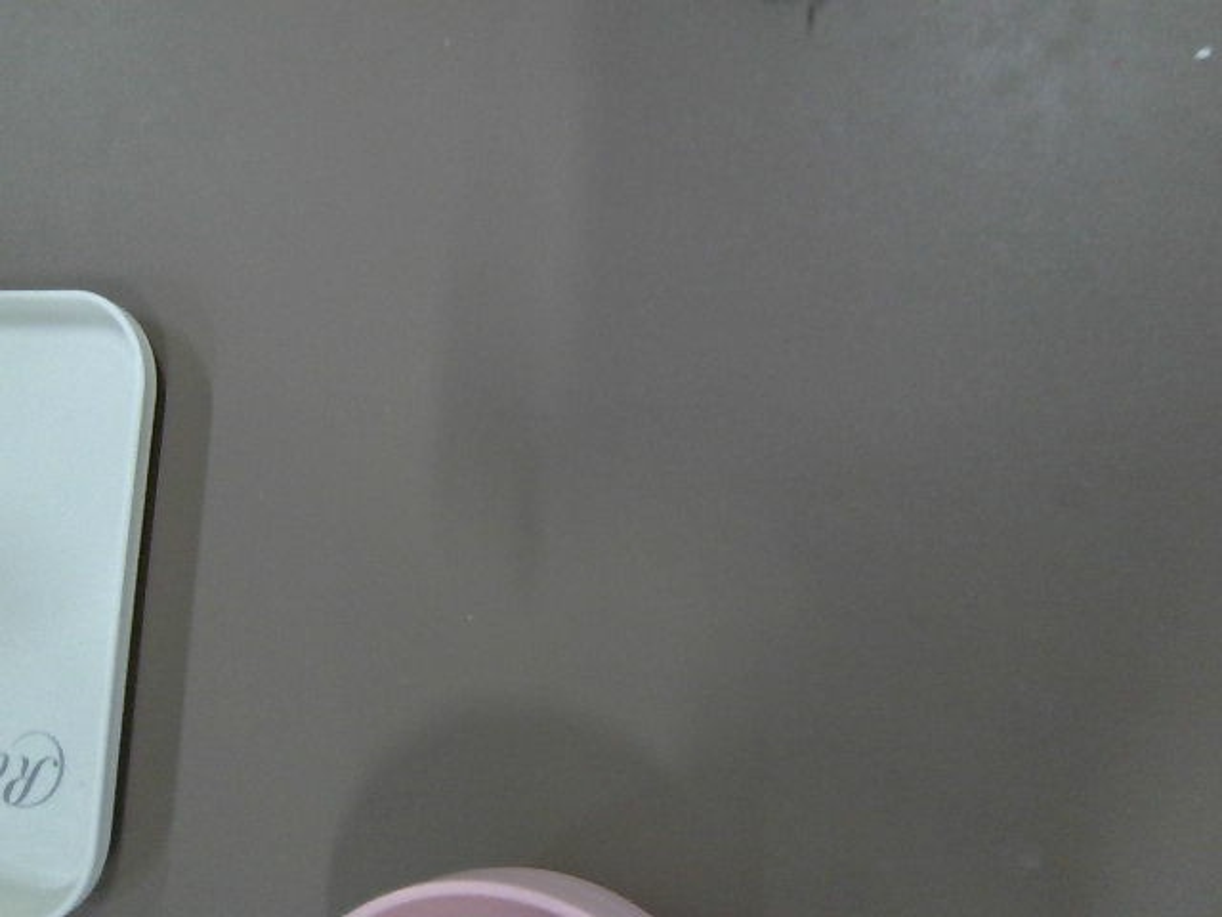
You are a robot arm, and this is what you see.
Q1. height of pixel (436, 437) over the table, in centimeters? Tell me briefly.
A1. It's 0.0 cm up.

